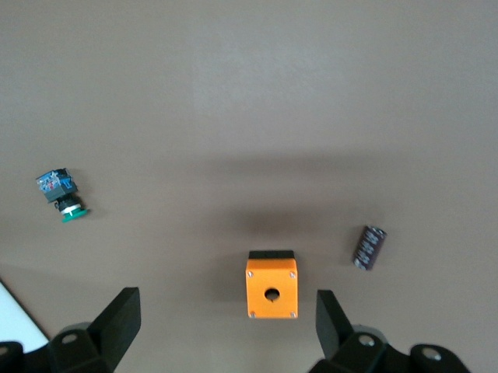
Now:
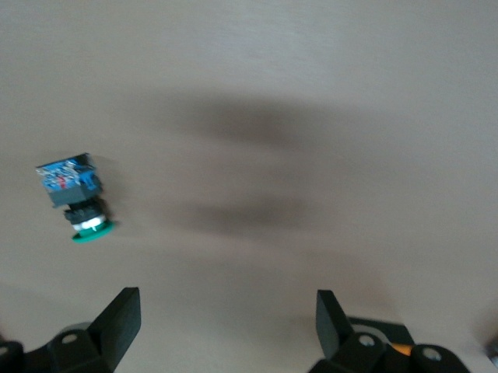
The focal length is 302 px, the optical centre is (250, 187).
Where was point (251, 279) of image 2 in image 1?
[180, 235]
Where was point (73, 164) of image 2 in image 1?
[56, 173]
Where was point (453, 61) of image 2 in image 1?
[255, 73]
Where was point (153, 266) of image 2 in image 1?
[117, 237]
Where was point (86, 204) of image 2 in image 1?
[67, 197]
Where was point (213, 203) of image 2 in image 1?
[144, 186]
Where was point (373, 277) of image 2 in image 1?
[258, 218]
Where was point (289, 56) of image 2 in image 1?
[164, 89]
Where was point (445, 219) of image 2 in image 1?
[289, 169]
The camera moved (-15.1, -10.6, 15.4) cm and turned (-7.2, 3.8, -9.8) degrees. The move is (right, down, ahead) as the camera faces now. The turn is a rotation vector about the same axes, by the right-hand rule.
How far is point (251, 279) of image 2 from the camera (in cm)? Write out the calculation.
Same point in image 1: (180, 235)
Lens distortion: small
Without the rotation = (180, 235) rotated by (7.2, -3.8, 9.8) degrees = (155, 183)
Disparity in x = 155 − 251 = -96 px
Pixels from centre = 155 − 250 = -95 px
Depth = (focal length × move right − pixels from centre × move ahead) / disparity = (302 × (-15.1) − (-95) × 15.4) / (-96) = (-4560.2 − (-1463)) / (-96) = -3097.2 / (-96) = 32.3 cm
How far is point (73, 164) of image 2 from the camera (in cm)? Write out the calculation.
Same point in image 1: (56, 173)
Lens distortion: small
Without the rotation = (56, 173) rotated by (7.2, -3.8, 9.8) degrees = (31, 96)
Disparity in y = 96 − 164 = -68 px
Pixels from centre = 96 − 187 = -91 px
Depth = (focal length × move down − pixels from centre × move ahead) / disparity = (302 × (-10.6) − (-91) × 15.4) / (-68) = (-3201.2 − (-1401.4)) / (-68) = -1799.8 / (-68) = 26.5 cm
